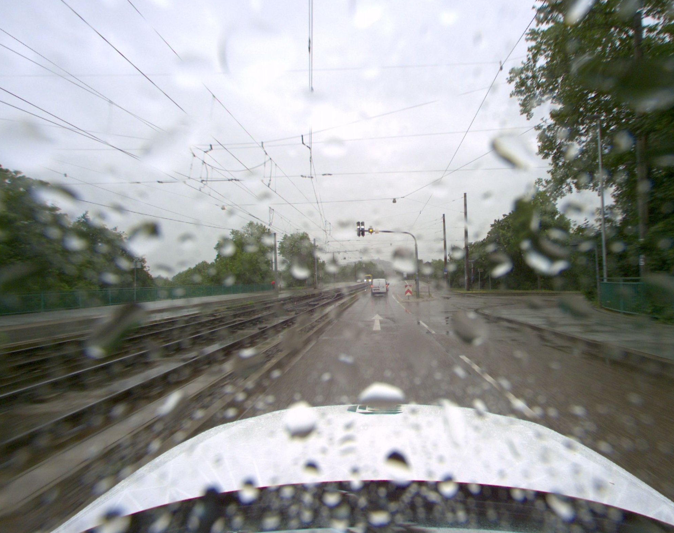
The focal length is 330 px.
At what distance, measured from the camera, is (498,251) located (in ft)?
153

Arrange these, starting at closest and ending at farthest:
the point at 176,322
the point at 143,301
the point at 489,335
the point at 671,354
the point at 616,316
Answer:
the point at 671,354
the point at 489,335
the point at 616,316
the point at 176,322
the point at 143,301

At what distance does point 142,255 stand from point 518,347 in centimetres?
6215

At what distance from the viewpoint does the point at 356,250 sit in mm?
26840

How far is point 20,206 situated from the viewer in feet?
71.4

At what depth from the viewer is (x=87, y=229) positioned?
179ft

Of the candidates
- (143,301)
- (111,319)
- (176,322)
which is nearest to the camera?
(176,322)

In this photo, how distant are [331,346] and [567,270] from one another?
4029cm

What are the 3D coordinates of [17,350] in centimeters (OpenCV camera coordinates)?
(-773, 205, 887)

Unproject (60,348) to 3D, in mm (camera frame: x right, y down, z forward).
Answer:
(-6920, 2061, 9074)

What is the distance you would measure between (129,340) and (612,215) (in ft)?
71.2

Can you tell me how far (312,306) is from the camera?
21.3 meters

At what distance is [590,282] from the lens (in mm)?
15778

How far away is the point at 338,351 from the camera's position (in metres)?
7.18

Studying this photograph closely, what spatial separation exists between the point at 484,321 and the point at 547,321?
226 centimetres

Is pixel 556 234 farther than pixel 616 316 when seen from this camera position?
Yes

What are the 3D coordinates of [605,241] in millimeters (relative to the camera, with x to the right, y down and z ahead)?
(13121, -1200, 14896)

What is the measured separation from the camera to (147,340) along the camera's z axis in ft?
31.6

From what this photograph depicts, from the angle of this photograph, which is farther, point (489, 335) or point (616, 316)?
point (616, 316)

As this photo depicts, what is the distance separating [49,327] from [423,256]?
68.0ft

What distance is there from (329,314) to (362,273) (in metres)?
11.2

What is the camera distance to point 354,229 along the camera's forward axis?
1049 inches

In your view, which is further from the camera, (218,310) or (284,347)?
(218,310)
